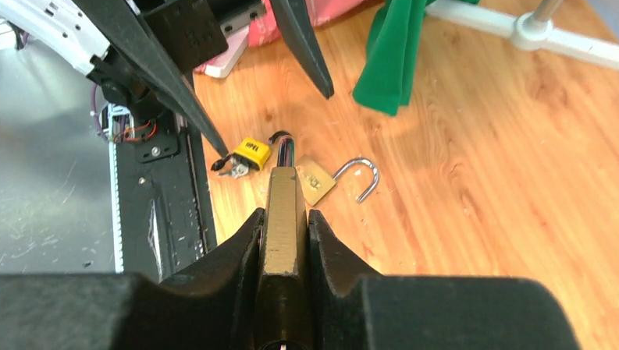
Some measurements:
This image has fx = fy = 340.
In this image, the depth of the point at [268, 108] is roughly 55.7 centimeters.
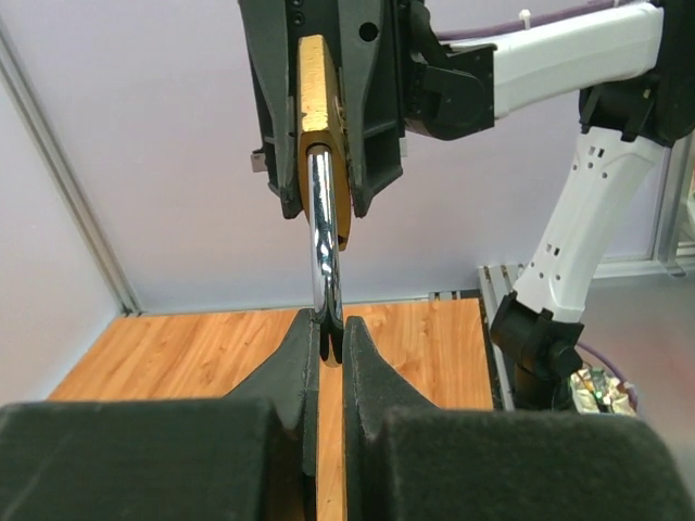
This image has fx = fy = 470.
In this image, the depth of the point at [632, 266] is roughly 78.0 centimeters.
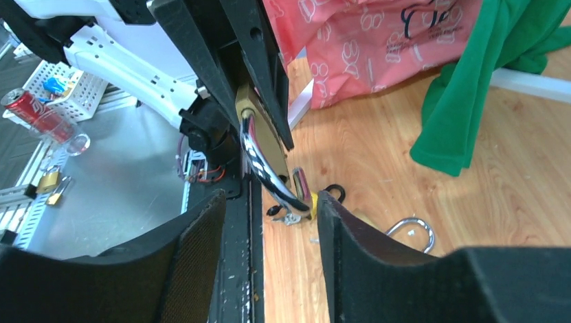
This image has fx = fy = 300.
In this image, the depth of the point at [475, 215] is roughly 42.0 centimeters.
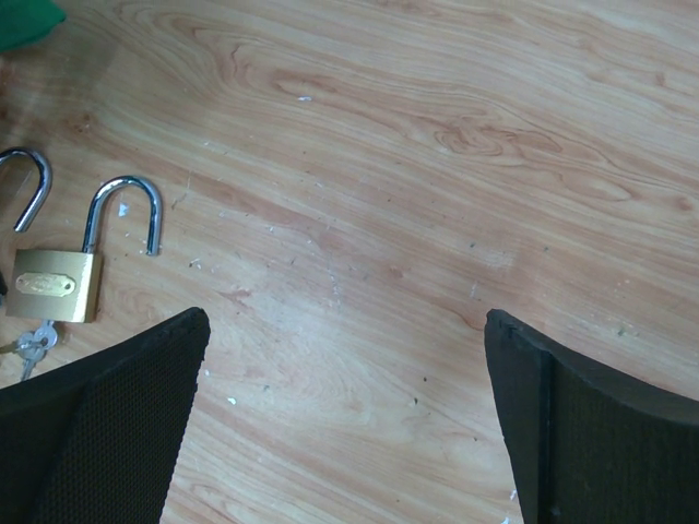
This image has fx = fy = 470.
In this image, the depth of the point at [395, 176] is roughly 31.8 centimeters.
